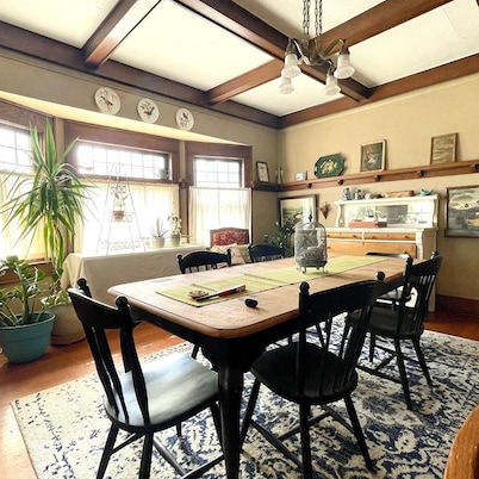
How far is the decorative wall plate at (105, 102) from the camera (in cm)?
315.6
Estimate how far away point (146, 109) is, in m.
3.477
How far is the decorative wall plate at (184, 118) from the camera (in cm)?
384.0
